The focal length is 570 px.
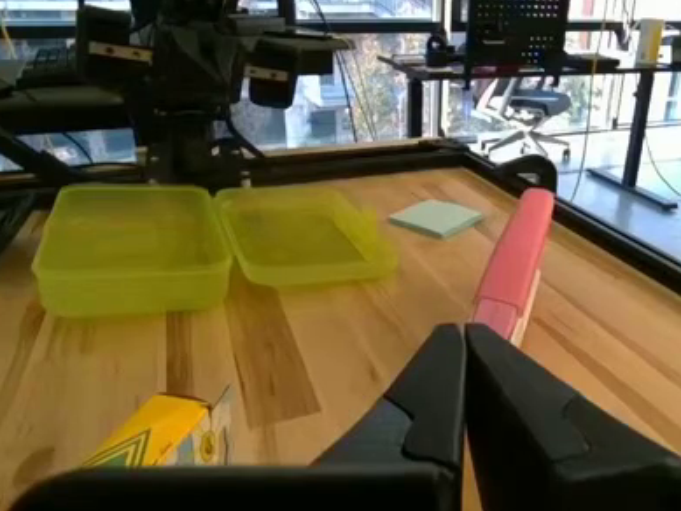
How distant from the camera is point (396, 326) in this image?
16.93 inches

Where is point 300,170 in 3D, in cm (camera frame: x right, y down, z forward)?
(-5.0, -11.3, 77.2)

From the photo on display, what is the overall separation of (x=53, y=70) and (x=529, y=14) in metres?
1.848

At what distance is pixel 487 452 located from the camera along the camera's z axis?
0.271 feet

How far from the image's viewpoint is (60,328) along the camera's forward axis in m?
0.450

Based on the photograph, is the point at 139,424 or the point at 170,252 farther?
the point at 170,252

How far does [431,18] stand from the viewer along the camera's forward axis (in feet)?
10.922

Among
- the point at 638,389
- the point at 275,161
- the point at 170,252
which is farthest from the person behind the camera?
the point at 275,161

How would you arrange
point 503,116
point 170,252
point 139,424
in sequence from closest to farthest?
point 139,424, point 170,252, point 503,116

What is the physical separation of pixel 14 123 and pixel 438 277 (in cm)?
82.3

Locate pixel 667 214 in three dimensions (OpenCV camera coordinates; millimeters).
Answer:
(1722, -217, 2798)

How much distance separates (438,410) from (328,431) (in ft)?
0.911

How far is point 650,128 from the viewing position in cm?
372.2

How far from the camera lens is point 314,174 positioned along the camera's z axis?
77.2 cm

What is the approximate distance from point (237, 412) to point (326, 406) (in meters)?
0.053

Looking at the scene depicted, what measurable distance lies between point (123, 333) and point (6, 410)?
0.091 m

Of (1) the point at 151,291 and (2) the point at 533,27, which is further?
(2) the point at 533,27

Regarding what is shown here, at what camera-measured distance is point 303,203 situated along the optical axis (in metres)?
0.674

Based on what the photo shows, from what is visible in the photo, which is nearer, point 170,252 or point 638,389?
point 638,389

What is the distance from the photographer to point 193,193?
2.027 ft

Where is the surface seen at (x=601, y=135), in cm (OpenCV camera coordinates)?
(172.0, -79.2, 356.1)

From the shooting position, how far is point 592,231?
56.2 centimetres

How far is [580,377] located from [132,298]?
1.079 feet
